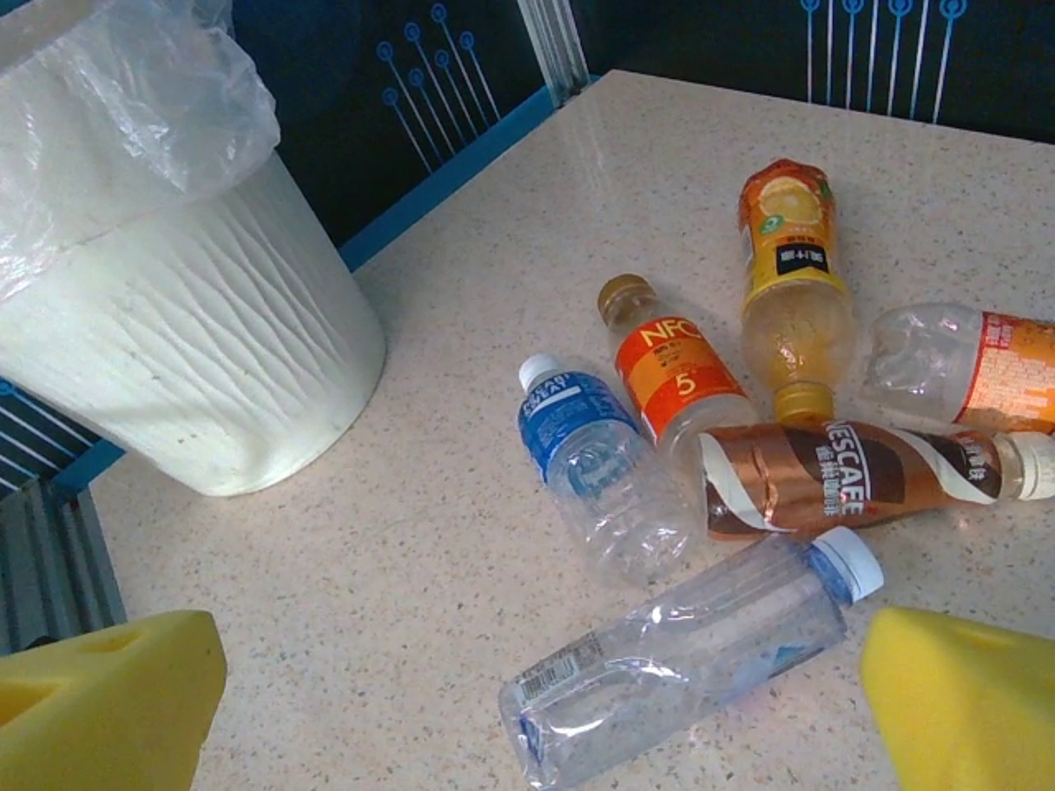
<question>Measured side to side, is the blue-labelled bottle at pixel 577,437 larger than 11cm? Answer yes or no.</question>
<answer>no</answer>
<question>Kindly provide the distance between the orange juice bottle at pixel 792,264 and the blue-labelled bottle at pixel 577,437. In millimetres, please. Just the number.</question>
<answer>165</answer>
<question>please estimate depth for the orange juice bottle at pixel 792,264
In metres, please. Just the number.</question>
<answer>0.378</answer>
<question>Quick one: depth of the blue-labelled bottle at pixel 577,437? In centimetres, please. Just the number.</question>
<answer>35.3</answer>
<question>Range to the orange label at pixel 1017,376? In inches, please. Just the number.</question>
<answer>11.9</answer>
